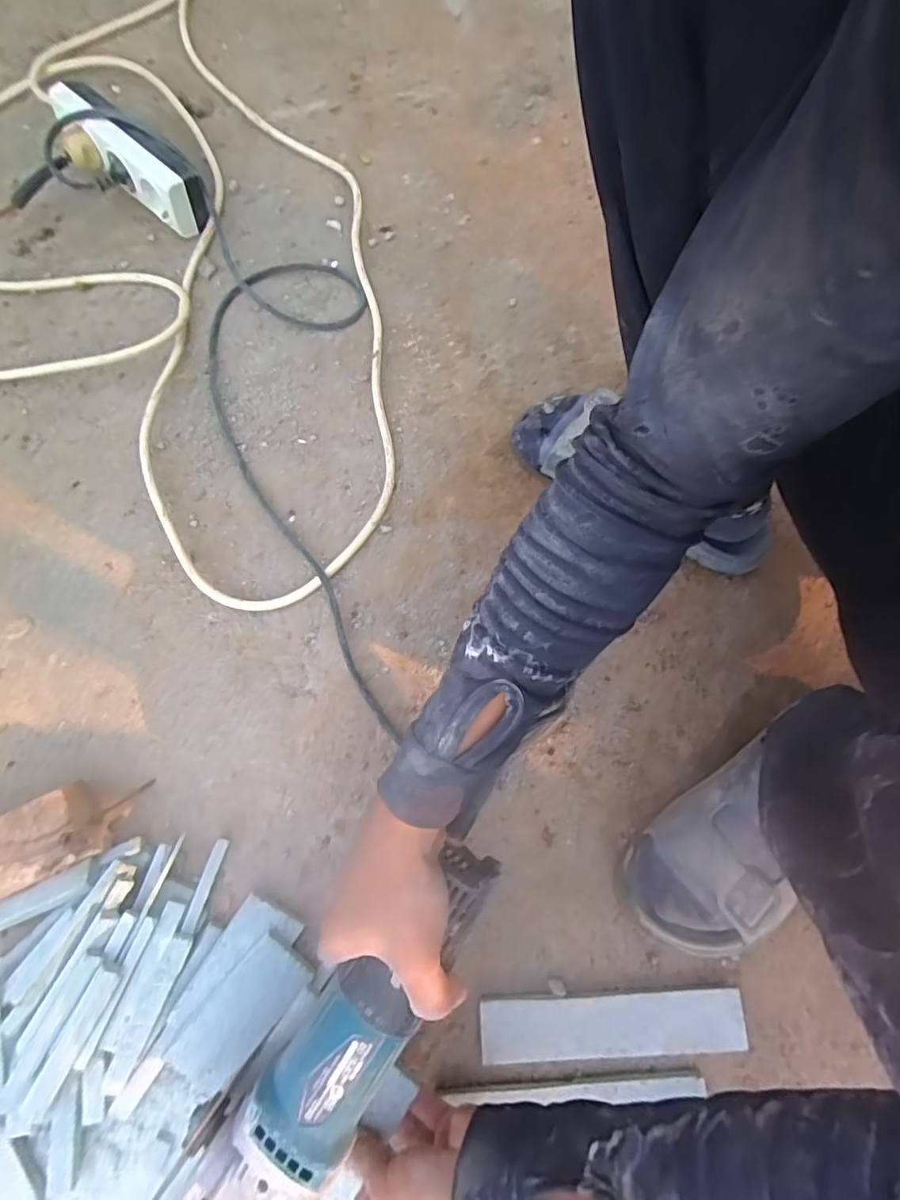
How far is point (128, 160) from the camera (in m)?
0.581
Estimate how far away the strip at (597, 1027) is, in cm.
41.8
